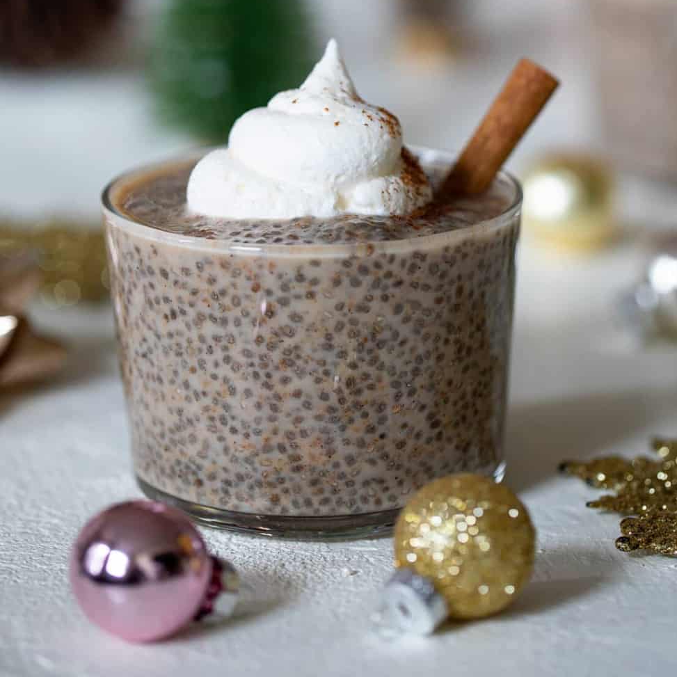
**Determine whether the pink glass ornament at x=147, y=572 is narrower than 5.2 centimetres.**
yes

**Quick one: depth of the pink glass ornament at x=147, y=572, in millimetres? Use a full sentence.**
The pink glass ornament at x=147, y=572 appears at a camera distance of 408 millimetres.

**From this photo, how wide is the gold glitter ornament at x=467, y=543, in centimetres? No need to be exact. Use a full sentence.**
To fit around the gold glitter ornament at x=467, y=543, the fingers should spread 3 centimetres.

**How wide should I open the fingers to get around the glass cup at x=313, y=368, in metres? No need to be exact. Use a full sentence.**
Measured across, the glass cup at x=313, y=368 comes to 0.07 metres.

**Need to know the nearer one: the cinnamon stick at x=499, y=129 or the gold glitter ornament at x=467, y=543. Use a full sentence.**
Of the cinnamon stick at x=499, y=129 and the gold glitter ornament at x=467, y=543, the lower depth value goes to the gold glitter ornament.

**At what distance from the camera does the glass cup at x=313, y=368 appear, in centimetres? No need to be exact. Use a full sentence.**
The distance from the camera to the glass cup at x=313, y=368 is 44 centimetres.

